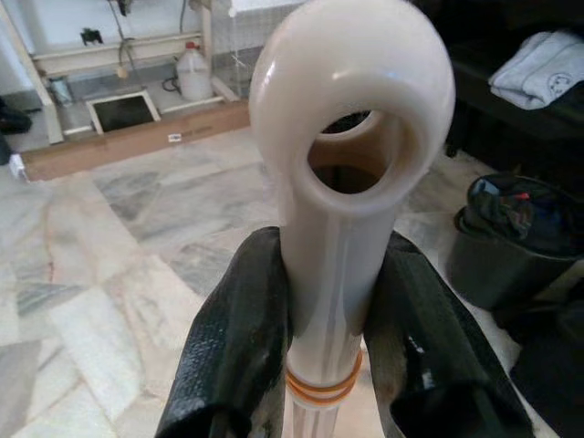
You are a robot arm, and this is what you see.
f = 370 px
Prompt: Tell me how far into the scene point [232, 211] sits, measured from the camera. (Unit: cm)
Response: 114.0 centimetres

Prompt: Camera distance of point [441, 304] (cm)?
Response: 6.3 centimetres

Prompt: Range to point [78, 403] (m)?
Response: 0.750 metres

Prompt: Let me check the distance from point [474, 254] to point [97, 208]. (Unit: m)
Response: 1.064 metres

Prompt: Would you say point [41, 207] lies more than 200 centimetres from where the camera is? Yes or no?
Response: No

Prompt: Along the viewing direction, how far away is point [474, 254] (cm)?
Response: 87.4 centimetres

